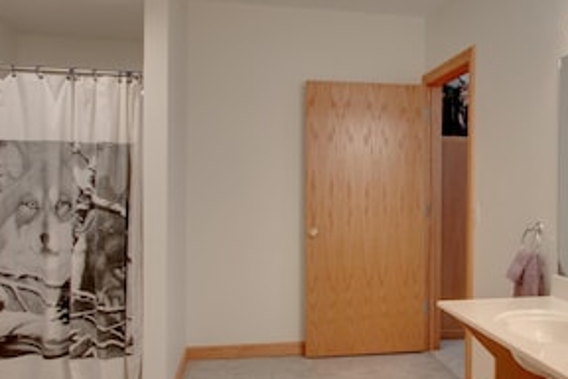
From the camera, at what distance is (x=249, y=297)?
14.8 feet

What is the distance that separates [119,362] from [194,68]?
6.84ft

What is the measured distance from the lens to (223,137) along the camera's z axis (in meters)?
4.47

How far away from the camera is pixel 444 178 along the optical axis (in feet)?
16.0

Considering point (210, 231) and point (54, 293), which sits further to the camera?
point (210, 231)

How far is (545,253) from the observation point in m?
2.54

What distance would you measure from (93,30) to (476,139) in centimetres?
256

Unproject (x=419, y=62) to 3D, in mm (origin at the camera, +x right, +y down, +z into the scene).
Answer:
(1088, -1016, 4556)

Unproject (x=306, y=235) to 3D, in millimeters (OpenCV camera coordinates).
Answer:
(195, 343, 4419)

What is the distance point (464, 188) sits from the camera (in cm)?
493

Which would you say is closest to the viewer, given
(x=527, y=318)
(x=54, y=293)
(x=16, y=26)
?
(x=527, y=318)

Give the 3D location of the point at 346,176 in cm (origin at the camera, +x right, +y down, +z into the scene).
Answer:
(48, -10, 437)

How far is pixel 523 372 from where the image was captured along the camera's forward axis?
7.61 ft

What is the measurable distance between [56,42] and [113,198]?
153cm

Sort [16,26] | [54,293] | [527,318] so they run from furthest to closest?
[16,26]
[54,293]
[527,318]

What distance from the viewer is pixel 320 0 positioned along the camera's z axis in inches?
168

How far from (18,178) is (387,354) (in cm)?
270

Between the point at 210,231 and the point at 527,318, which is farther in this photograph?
the point at 210,231

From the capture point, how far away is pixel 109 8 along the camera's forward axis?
11.7 feet

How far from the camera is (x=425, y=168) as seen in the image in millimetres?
4396

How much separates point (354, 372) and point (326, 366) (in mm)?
240

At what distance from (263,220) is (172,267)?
1.07 meters
